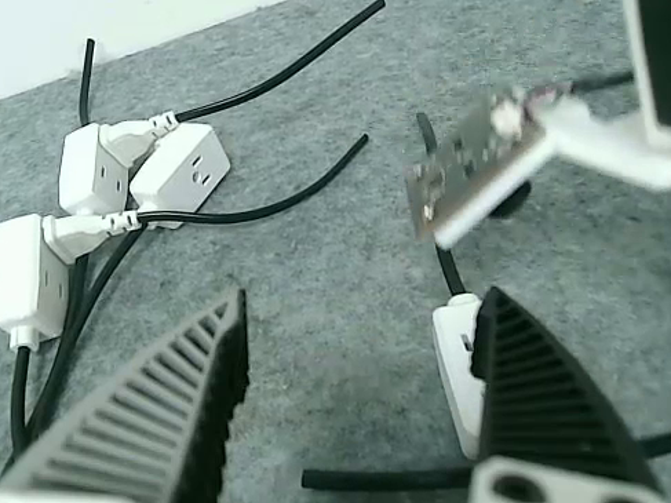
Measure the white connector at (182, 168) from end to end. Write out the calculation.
Actual size ~ 5.0 cm
Edge pixels: (150, 209), (213, 131)
Size in pixels = sqrt((213 - 150)**2 + (209 - 131)**2) = 100 px
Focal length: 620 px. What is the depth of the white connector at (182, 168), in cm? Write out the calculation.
Distance = focal length * actual size / size in pixels = 620 * 5.0 / 100 = 31.0 cm
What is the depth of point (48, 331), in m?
0.256
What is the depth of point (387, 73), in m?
0.363
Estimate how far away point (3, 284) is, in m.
0.252
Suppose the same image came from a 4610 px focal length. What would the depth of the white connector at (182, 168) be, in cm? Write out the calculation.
Distance = focal length * actual size / size in pixels = 4610 * 5.0 / 100 = 230.5 cm
